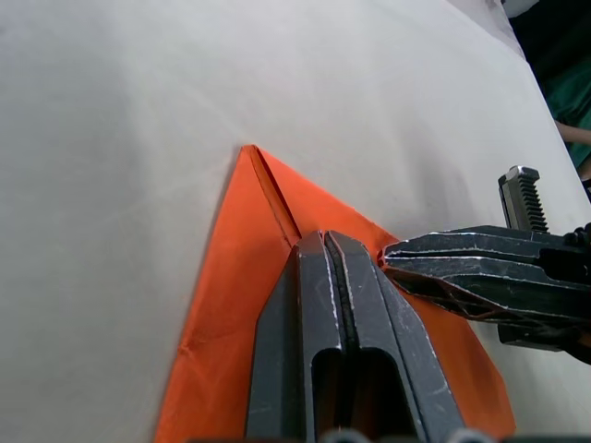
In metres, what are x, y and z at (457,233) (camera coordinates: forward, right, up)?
(0.120, 0.054, -0.004)

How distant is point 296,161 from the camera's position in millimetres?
118

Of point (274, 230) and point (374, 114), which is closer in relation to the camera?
point (274, 230)

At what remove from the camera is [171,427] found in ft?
0.23

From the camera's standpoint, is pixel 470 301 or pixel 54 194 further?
pixel 470 301

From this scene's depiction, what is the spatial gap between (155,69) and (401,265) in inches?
3.62

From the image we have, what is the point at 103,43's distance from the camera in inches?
3.47

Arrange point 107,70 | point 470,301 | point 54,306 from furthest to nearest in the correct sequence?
1. point 470,301
2. point 107,70
3. point 54,306

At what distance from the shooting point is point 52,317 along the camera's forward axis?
0.211 ft

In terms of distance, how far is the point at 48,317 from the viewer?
64 mm

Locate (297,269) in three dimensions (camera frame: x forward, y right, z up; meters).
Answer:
(0.078, 0.001, -0.010)

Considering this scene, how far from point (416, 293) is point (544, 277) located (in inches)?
1.56

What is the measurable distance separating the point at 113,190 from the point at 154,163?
0.49 inches

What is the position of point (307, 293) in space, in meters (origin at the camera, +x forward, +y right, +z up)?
(0.068, 0.002, -0.013)

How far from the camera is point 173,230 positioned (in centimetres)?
8.4

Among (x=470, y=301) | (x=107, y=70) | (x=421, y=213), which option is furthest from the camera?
(x=421, y=213)

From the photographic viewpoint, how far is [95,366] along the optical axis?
0.07 m

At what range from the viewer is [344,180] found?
0.431ft

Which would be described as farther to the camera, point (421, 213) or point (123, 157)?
point (421, 213)

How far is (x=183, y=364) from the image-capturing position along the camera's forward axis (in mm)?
74

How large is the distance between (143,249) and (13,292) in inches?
0.93

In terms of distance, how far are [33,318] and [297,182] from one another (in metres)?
0.07

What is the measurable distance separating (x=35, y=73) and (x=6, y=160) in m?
0.02
